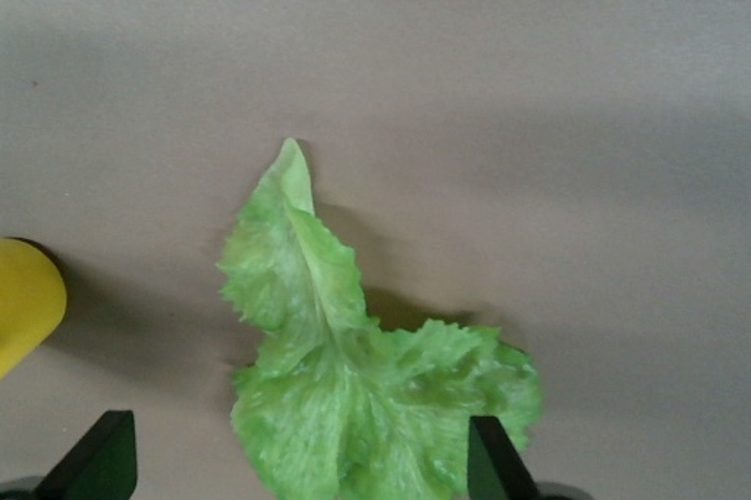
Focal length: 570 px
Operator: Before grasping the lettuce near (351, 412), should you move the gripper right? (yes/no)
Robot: Yes.
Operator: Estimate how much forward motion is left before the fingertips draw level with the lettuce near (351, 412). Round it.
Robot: 6 centimetres.
